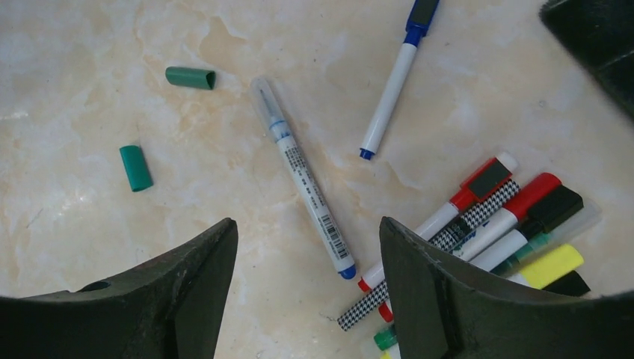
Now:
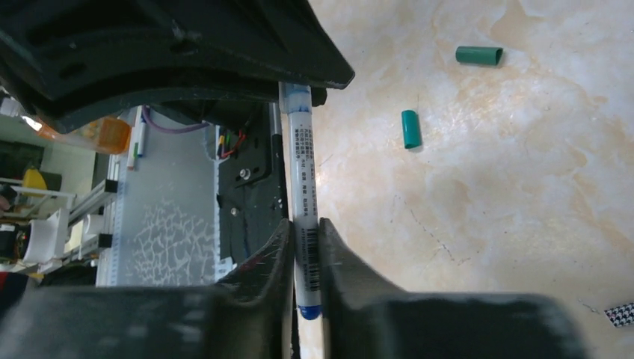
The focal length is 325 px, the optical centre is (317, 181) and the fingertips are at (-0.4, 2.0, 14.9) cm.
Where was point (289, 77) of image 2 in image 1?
out of view
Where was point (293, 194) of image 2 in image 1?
out of view
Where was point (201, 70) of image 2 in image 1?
out of view
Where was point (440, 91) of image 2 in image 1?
[161, 119]
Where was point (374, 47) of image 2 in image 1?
[69, 60]
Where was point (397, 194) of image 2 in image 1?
[138, 247]
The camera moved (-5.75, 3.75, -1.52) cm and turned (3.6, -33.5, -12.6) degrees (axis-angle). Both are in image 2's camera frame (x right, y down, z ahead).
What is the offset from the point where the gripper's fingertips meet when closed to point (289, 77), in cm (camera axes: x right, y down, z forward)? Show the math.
Same point in image 1: out of view, so can't triangulate
Estimated depth ~ 13.7 cm
Right of the camera = (x - centre x) * depth / focal length = (289 - 317) * 13.7 / 325 = -1.2 cm
Down from the camera = (y - centre y) * depth / focal length = (77 - 181) * 13.7 / 325 = -4.4 cm
Offset = (right, down, depth) - fingertips = (-1.2, -4.4, 13.7) - (-0.4, 2.0, 14.9) = (-0.8, -6.4, -1.2) cm
Between the fingers? no
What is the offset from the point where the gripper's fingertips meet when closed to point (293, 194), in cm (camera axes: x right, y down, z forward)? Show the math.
Same point in image 1: out of view, so can't triangulate
Estimated depth ~ 14.5 cm
Right of the camera = (x - centre x) * depth / focal length = (293 - 317) * 14.5 / 325 = -1.1 cm
Down from the camera = (y - centre y) * depth / focal length = (194 - 181) * 14.5 / 325 = 0.6 cm
Offset = (right, down, depth) - fingertips = (-1.1, 0.6, 14.5) - (-0.4, 2.0, 14.9) = (-0.7, -1.4, -0.4) cm
Between the fingers? maybe
